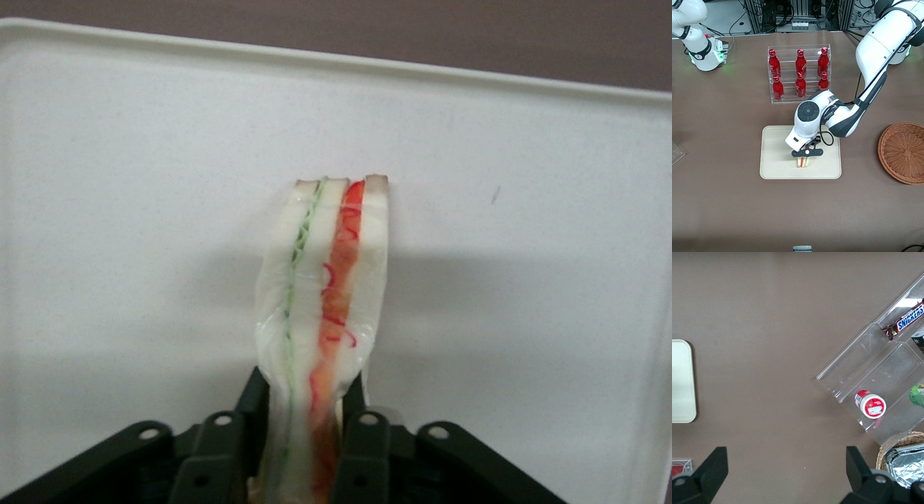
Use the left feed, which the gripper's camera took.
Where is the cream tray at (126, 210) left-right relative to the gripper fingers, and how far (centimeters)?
9.4 centimeters to the left to line up with the cream tray at (126, 210).
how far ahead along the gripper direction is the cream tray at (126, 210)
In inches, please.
The cream tray at (126, 210): 2.0 inches.
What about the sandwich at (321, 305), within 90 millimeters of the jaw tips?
yes
